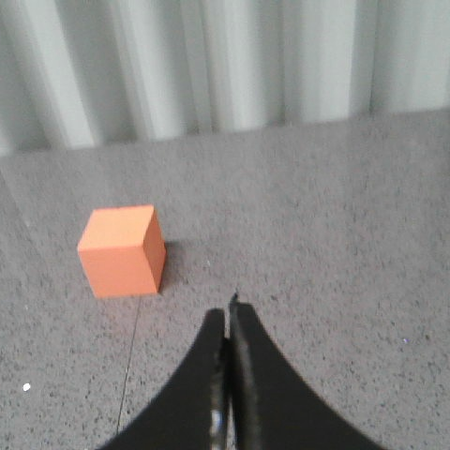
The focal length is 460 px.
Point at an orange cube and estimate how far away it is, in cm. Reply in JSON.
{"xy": [122, 250], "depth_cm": 40.4}
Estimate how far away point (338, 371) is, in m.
0.348
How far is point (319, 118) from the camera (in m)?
0.721
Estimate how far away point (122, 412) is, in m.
0.340
